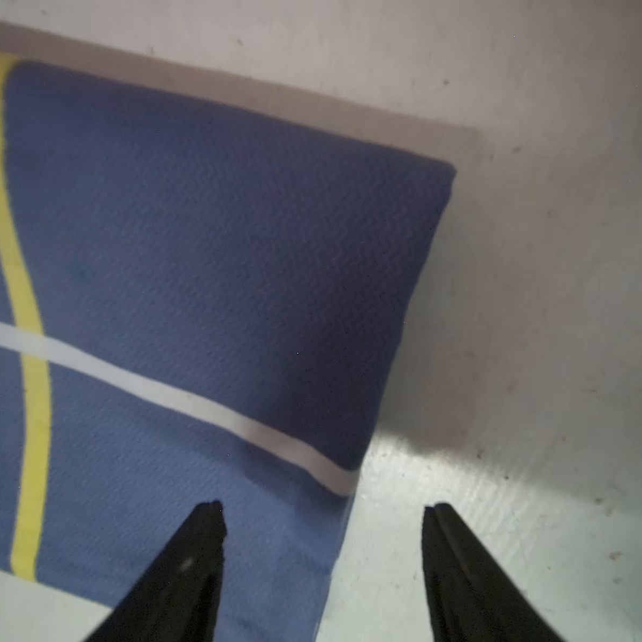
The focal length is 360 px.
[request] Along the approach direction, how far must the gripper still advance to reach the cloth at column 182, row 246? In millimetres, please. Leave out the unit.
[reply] 27
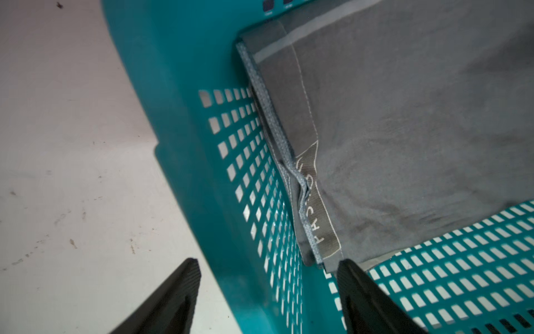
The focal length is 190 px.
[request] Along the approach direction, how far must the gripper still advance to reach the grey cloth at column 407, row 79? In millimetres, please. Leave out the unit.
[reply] 93
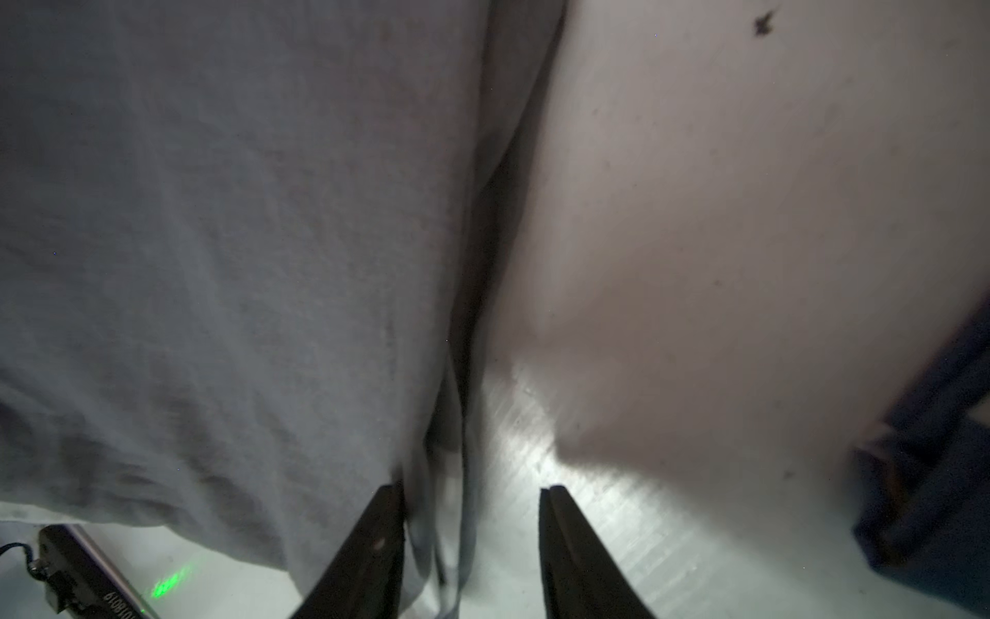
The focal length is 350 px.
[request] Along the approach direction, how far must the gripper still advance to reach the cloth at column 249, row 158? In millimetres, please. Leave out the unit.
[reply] 35
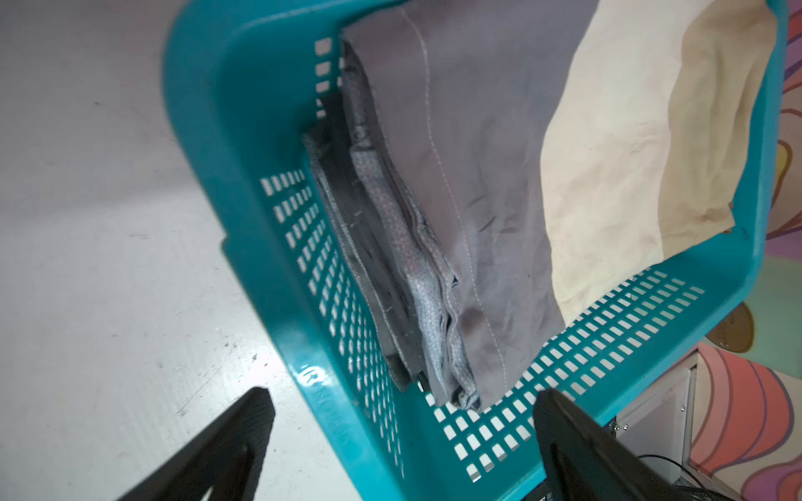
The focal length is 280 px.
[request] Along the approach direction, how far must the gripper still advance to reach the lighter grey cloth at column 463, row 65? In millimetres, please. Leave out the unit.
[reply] 59
